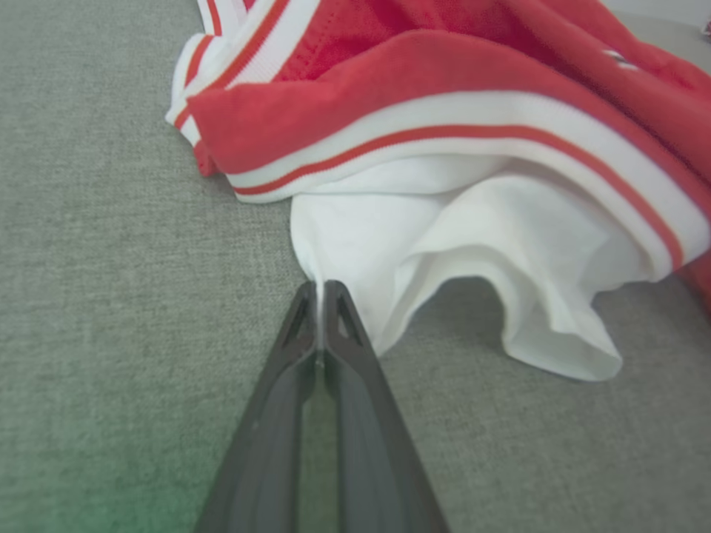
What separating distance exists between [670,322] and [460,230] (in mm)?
107

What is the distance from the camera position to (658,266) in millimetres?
104

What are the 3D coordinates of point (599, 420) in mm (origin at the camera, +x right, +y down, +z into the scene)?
(75, 47, 113)

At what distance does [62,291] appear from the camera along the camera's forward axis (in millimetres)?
87

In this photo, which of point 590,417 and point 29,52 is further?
point 29,52

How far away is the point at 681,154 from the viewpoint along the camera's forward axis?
0.321 ft

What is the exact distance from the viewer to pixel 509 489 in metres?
0.095

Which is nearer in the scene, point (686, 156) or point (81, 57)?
point (686, 156)

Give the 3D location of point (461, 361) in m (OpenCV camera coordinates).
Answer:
(0.031, 0.028, 0.108)

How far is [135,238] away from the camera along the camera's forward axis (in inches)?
3.92

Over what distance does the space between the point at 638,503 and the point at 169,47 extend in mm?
241

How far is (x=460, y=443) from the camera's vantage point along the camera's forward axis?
0.097m

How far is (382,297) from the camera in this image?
105mm

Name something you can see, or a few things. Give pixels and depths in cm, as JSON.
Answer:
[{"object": "white sleeve", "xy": [434, 244], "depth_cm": 9.2}]

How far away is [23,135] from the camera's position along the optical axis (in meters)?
0.109

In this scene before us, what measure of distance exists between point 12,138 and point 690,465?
0.247 metres

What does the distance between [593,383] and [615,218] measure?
2.11 inches
